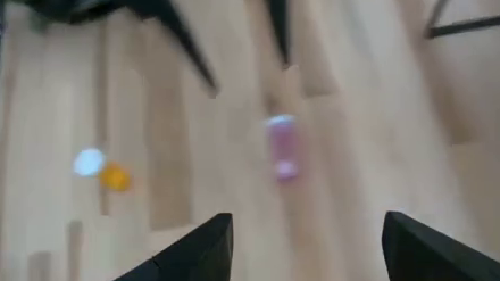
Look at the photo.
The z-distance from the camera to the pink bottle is 38.7 centimeters.
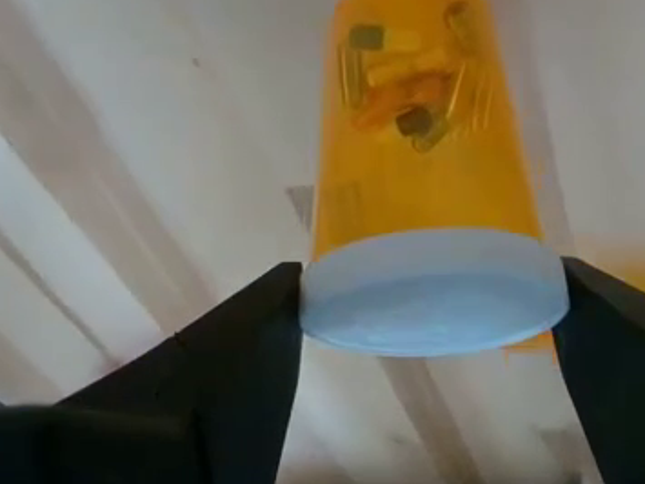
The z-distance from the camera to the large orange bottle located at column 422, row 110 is 9.9 centimeters.
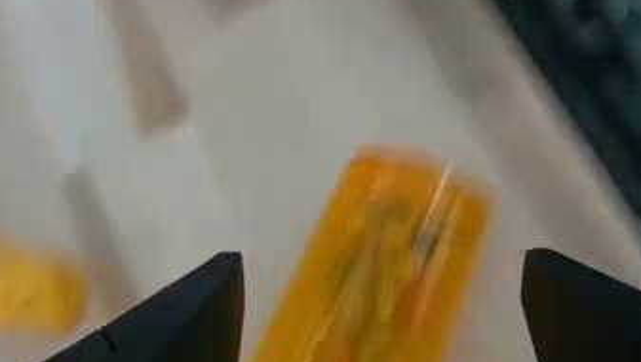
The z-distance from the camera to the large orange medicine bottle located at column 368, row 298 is 16.5 centimeters.
